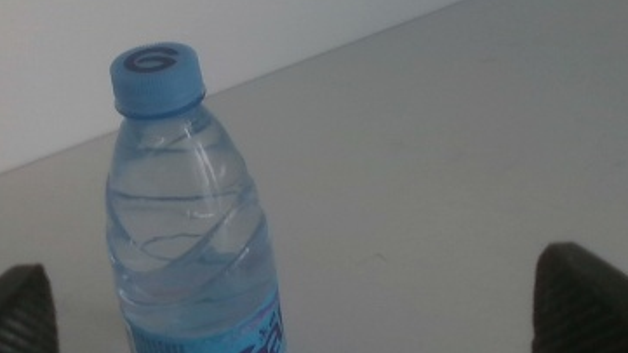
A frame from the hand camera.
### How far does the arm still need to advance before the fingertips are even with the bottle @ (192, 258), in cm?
15.6 cm

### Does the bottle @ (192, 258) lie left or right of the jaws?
Left

